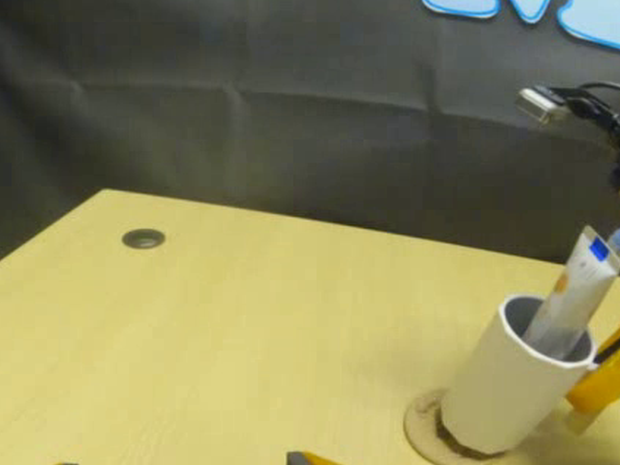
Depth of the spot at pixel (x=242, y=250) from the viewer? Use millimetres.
approximately 642 mm
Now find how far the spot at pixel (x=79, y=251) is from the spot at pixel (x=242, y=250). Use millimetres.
approximately 225 mm
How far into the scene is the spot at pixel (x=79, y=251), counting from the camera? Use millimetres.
approximately 572 mm
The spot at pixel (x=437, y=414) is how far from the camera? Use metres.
approximately 0.378 m
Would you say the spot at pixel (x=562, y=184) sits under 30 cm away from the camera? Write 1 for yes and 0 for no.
0
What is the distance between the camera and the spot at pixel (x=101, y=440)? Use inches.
approximately 11.8 in
